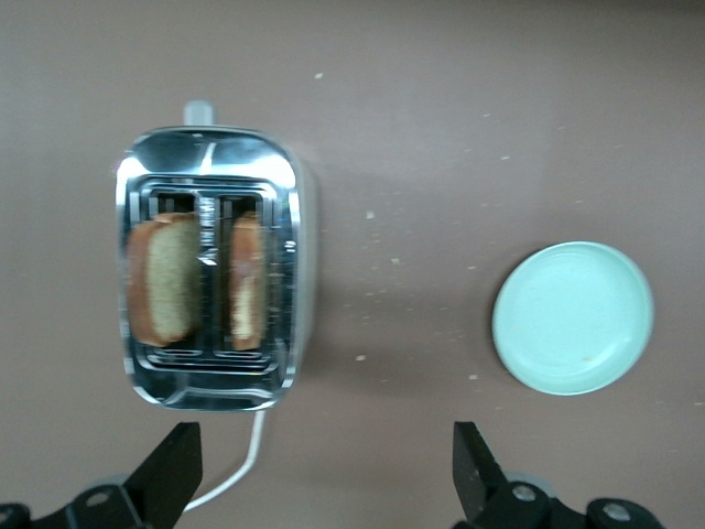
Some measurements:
How far does the slice at (162,245) lie from the point of view of this shot (cm)? Format: JSON
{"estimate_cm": 33.3}
What's the actual width across the plate at (574,309) (cm)? Format: JSON
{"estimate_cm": 20.4}
Which is the far one, the plate at (574,309) or the crust at (140,236)? Format: JSON
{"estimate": "plate"}
How much does the slice at (162,245) measure along its longest side (cm)? Format: JSON
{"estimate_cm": 10.5}
Could you tell me how far apart the slice at (162,245) and the crust at (140,236) really are (cm)? Format: JSON
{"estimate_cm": 1.9}
